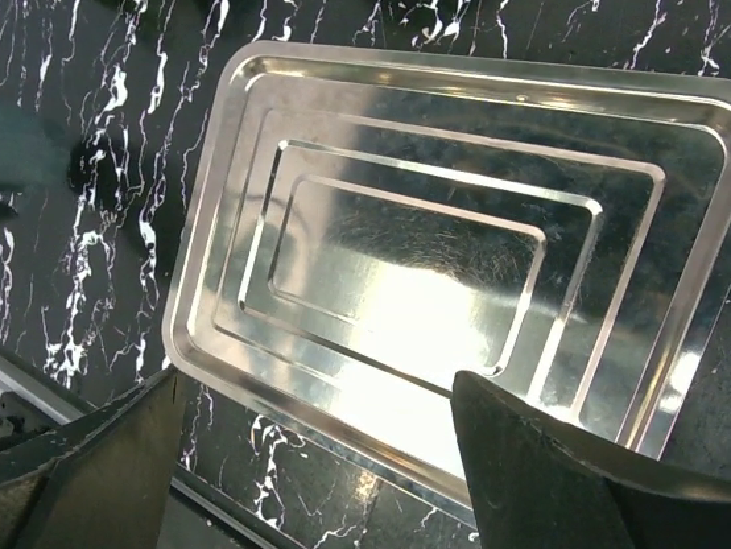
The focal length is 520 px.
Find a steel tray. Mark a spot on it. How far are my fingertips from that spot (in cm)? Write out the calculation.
Where the fingertips would meet: pixel (317, 382), depth ≈ 14.9 cm
Steel tray: pixel (411, 219), depth ≈ 32.7 cm
Forward = object depth - fingertip depth = 32.7 - 14.9 = 17.8 cm
Right of the fingertips ≈ 5.7 cm
Down from the fingertips ≈ -7.9 cm
Total distance = sqrt(forward^2 + right^2 + down^2) = sqrt(17.8^2 + 5.7^2 + (-7.9)^2) = 20.3 cm
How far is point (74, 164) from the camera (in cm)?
50.3
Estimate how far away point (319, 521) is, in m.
0.36
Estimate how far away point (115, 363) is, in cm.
47.4
